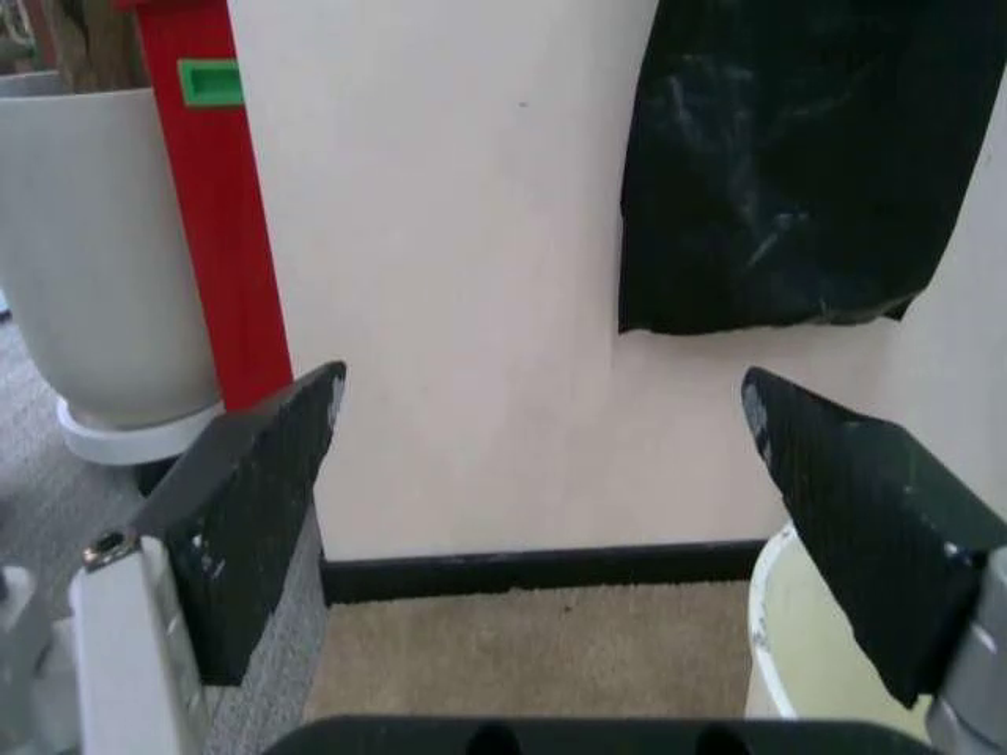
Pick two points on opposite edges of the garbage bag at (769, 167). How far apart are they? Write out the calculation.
True span ≈ 32.6 cm
Opposite edges: (627, 167), (971, 167)
Span in pixels = 971 − 627 = 344 px
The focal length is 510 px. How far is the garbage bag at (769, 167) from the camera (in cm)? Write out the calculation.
Depth = focal length × true span / span in pixels = 510 × 32.6 / 344 = 48.3 cm
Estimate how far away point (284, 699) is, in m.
0.626
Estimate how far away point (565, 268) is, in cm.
56.9
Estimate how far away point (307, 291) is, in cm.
57.3
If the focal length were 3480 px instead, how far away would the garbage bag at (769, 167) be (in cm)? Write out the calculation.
Depth = focal length × true span / span in pixels = 3480 × 32.6 / 344 = 329.8 cm
